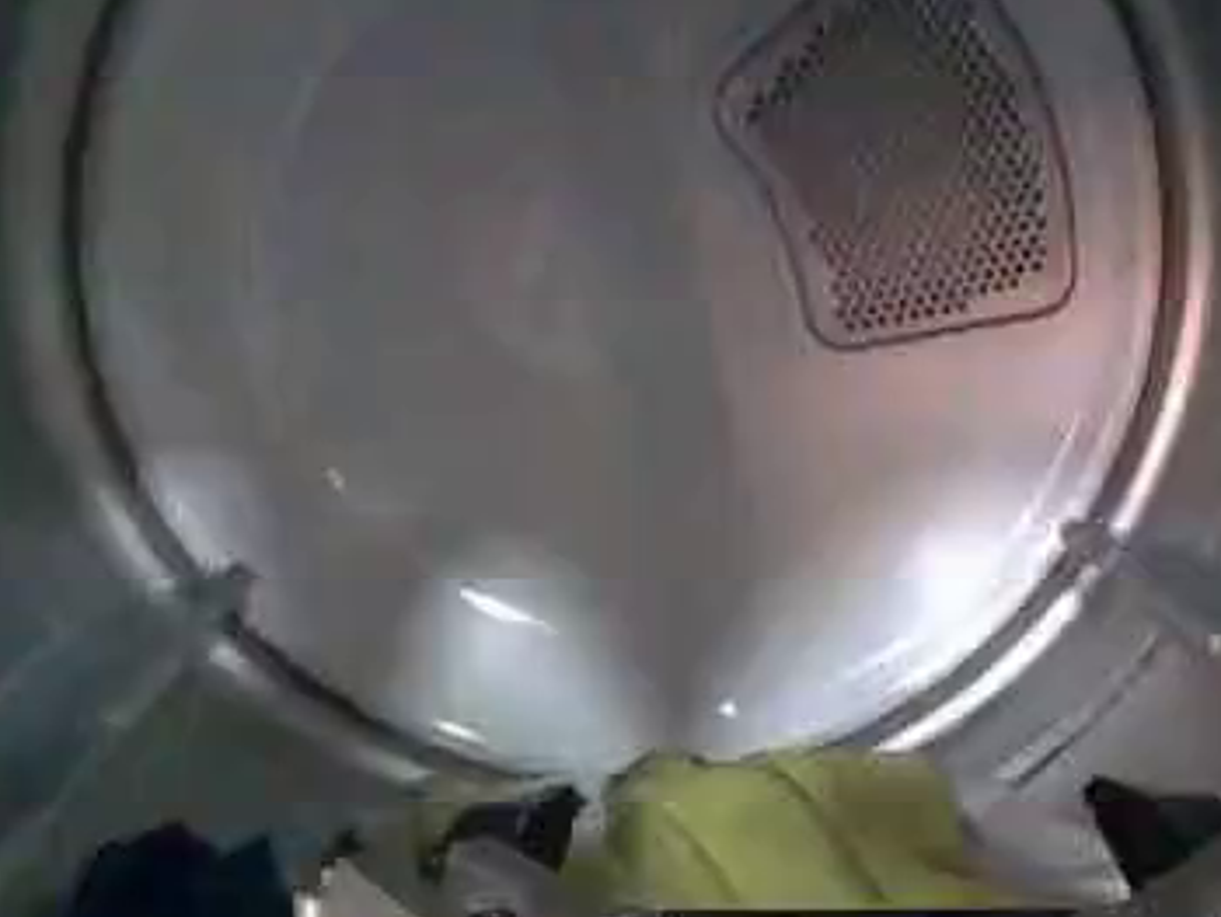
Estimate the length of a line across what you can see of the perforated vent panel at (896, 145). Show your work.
Actual size ~ 16.1 cm
Edge pixels: (771, 200), (1040, 83)
Size in the image = sqrt((1040 - 771)**2 + (200 - 83)**2) = 293 px
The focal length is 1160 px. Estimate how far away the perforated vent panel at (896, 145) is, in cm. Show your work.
Depth = focal length * actual size / size in the image = 1160 * 16.1 / 293 = 63.7 cm
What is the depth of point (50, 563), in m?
0.55
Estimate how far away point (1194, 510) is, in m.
0.65
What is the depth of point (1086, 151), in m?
0.64
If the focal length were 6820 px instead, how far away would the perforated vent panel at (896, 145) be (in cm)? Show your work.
Depth = focal length * actual size / size in the image = 6820 * 16.1 / 293 = 374.8 cm
